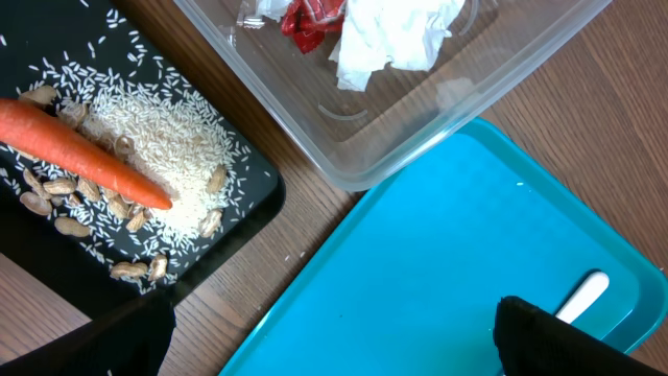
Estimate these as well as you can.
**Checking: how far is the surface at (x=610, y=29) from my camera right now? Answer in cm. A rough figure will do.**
approximately 26 centimetres

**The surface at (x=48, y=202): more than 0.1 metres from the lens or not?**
yes

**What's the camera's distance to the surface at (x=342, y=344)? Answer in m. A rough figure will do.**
approximately 0.32 metres

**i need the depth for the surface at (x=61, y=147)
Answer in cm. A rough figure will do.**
approximately 23 centimetres

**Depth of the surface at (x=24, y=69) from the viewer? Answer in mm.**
approximately 242 millimetres

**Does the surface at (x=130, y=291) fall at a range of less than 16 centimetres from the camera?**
no

